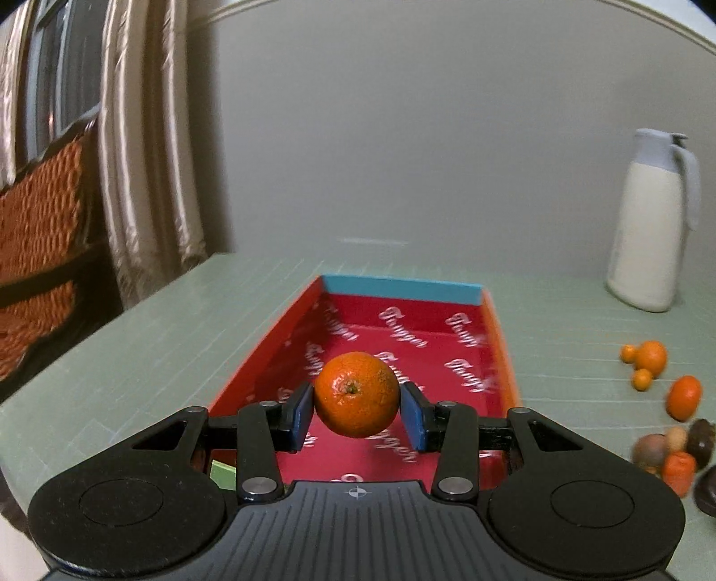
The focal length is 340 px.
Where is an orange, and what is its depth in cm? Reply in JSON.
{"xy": [356, 390], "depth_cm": 12.7}
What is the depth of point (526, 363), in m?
0.29
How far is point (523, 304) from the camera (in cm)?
40.0
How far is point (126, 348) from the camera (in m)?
0.32
